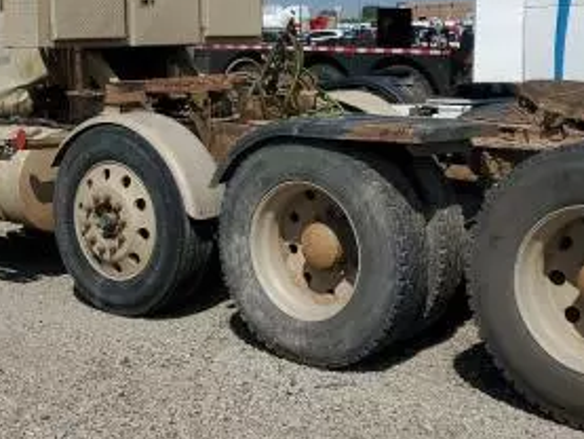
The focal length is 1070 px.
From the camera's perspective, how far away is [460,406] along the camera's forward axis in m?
4.44

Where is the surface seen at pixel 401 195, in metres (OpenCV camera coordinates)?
(0.48, -0.11, 4.65)

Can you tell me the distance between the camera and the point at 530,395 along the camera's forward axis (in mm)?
4190

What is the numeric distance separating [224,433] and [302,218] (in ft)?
4.07

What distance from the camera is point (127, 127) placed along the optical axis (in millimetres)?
5786

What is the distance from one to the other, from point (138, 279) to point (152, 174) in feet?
1.90

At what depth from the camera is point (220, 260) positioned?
560 cm

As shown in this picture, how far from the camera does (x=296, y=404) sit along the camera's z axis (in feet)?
14.9

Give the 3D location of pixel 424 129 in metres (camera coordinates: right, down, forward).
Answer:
(0.57, -0.39, 4.58)

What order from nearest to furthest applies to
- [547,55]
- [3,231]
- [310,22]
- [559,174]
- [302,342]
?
[559,174] < [302,342] < [3,231] < [547,55] < [310,22]

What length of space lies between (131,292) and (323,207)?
135 cm

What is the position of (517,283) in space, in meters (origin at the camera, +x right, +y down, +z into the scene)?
(0.88, 0.25, 4.18)

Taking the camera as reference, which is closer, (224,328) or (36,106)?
(224,328)

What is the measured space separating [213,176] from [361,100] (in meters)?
1.88

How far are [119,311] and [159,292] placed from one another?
34cm

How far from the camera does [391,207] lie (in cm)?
458

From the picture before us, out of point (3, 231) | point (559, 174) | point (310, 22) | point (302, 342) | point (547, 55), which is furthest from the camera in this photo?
point (310, 22)

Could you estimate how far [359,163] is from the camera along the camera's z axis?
469cm

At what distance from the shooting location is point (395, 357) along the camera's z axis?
5.08 m

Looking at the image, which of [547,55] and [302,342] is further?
[547,55]

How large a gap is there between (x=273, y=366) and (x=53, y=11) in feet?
8.57

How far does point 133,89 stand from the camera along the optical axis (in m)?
6.30
